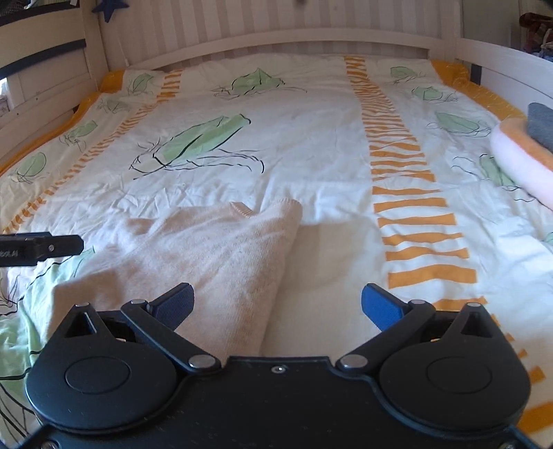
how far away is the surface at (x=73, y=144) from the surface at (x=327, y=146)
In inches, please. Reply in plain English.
About 35.0 inches, straight-line.
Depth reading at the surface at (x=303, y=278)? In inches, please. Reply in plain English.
Looks like 9.0 inches.
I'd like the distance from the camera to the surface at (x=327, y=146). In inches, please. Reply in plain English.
17.4 inches or so.
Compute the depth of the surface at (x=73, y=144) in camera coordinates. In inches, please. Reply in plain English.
The surface at (x=73, y=144) sits about 26.9 inches away.
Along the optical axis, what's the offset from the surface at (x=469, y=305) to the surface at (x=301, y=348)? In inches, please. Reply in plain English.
Looks like 4.1 inches.
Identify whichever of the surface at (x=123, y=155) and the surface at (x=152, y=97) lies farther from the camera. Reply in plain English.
The surface at (x=152, y=97) is further away.
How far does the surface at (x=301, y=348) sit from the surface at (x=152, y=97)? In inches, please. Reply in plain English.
roughly 49.3 inches
